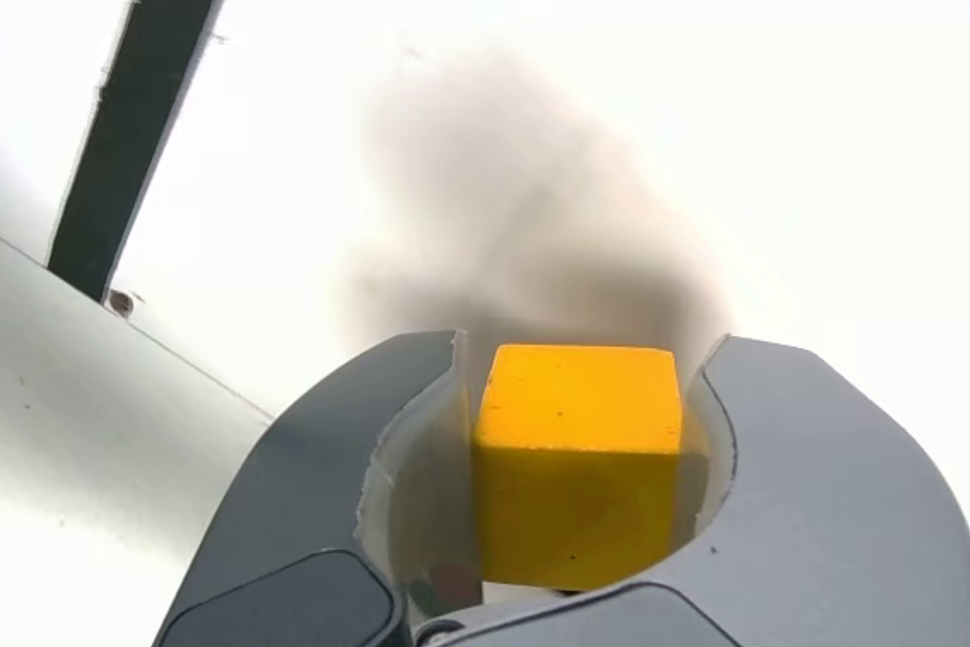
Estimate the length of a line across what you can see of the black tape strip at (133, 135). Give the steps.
Physical size ≈ 2.0 cm
Endpoints: (93, 121), (162, 146)
Apparent size = √((162 − 93)² + (146 − 121)²) = 73 px
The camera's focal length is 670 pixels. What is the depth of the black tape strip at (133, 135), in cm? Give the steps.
Depth = focal length × physical size ÷ apparent size = 670 × 2.0 ÷ 73 = 18.4 cm
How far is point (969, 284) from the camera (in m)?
0.169
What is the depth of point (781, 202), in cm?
16.6
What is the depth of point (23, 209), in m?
0.200
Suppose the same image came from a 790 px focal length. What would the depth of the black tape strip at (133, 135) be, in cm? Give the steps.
Depth = focal length × physical size ÷ apparent size = 790 × 2.0 ÷ 73 = 21.6 cm
